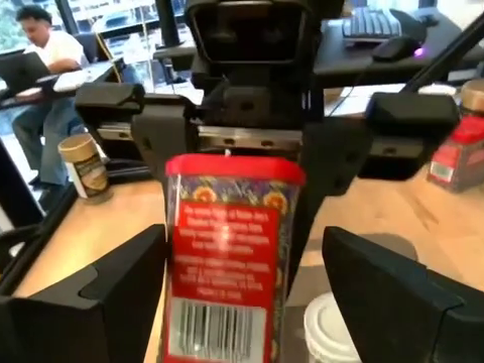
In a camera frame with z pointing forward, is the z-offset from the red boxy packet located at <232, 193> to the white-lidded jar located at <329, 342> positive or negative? positive
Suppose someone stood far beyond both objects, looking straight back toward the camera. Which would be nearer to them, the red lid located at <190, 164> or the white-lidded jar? the white-lidded jar
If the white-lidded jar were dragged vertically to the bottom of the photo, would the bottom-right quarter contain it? yes
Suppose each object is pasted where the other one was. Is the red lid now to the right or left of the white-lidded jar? right
